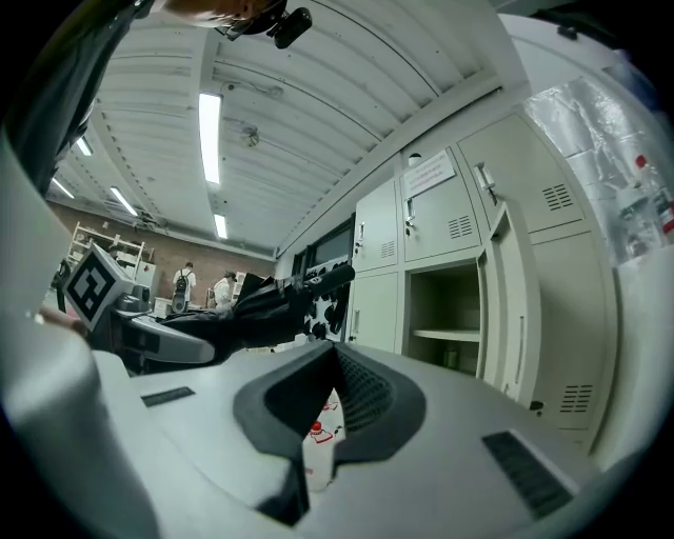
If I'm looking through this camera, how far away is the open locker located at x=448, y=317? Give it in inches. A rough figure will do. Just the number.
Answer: 27
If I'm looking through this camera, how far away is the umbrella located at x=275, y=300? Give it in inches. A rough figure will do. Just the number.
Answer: 7
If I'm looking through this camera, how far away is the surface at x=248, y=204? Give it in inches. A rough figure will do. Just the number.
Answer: 102
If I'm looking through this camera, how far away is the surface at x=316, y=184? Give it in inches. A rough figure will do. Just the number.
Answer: 84
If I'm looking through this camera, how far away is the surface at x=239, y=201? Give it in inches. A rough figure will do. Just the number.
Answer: 98
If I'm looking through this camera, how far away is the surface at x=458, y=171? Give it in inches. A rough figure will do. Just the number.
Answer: 16
